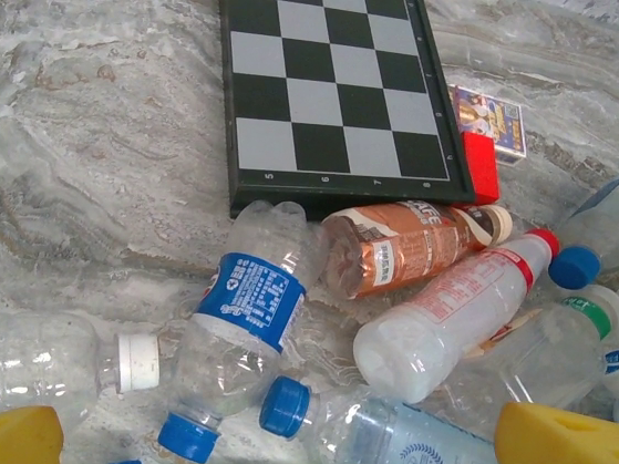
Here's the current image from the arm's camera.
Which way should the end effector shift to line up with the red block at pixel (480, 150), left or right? Right
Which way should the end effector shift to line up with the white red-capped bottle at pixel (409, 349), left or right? Right
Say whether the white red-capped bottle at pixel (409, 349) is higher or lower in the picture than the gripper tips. Higher
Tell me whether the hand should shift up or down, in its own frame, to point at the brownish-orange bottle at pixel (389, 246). Down
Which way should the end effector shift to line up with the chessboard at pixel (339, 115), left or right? Right
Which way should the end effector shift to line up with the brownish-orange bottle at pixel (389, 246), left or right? Right
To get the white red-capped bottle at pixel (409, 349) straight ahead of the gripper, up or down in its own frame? Down
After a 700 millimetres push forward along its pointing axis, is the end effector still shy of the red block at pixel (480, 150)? No
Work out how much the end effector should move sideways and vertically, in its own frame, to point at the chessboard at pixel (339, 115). Right: 4.7 centimetres, then up: 3.4 centimetres
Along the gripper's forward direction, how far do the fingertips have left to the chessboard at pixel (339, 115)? Approx. 27.0 centimetres
